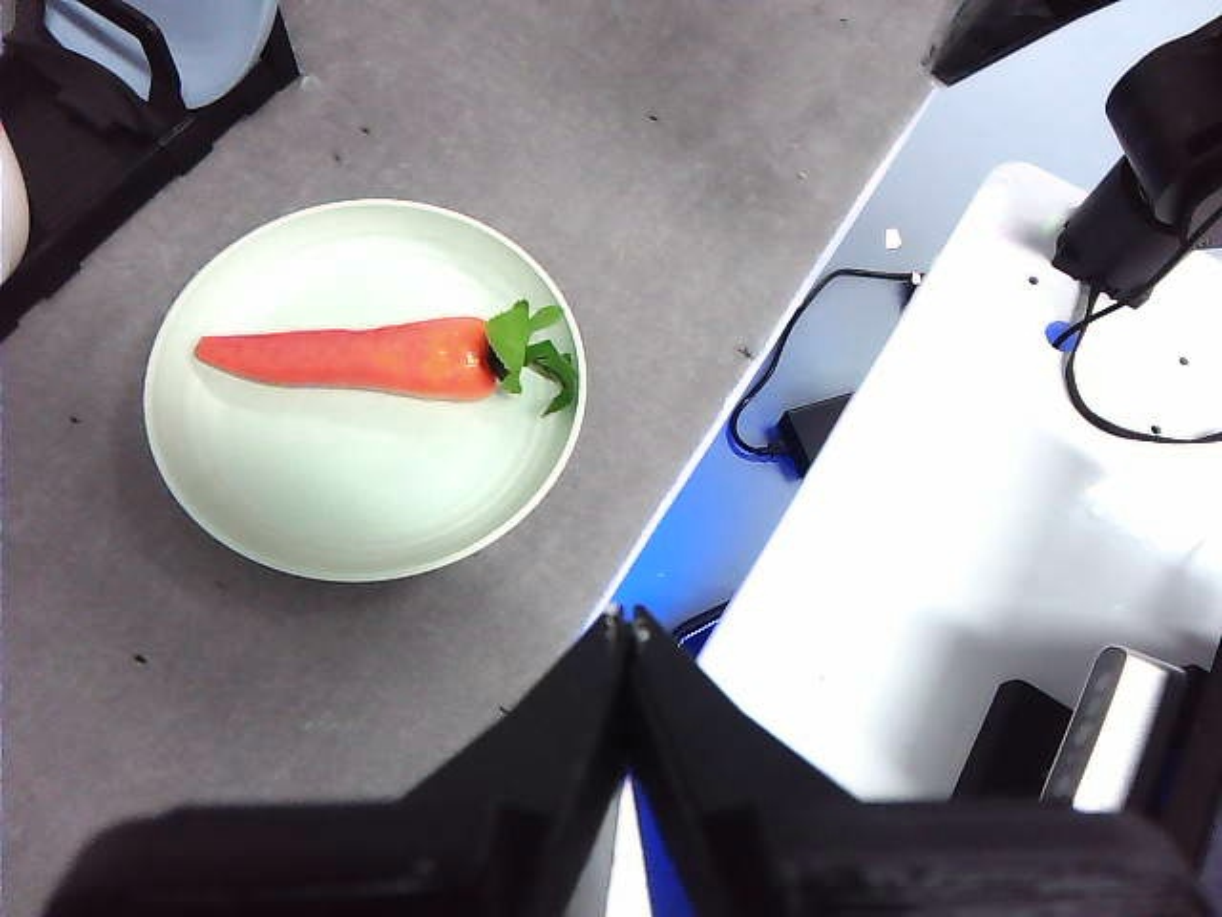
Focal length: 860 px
[request] how far is it the plate @ (346, 488) to the carrot @ (354, 356)
1: 2.4 in
2: 3.5 in
[reply] 1
[request] What would you say the width of the plate is?
1: 7.8 in
2: 4.0 in
3: 2.1 in
4: 15.2 in
[reply] 1
[request] Tell me how far into the scene the plate sits, measured from the camera.
1: 23.4 in
2: 34.0 in
3: 16.1 in
[reply] 3
